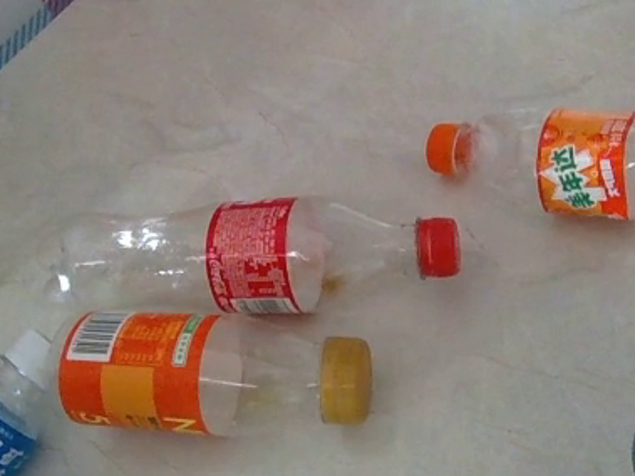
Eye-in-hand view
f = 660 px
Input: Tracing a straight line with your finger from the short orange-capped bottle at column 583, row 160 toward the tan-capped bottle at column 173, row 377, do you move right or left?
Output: left
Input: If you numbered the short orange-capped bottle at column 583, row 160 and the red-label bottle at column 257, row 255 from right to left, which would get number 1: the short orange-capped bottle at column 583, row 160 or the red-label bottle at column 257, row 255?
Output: the short orange-capped bottle
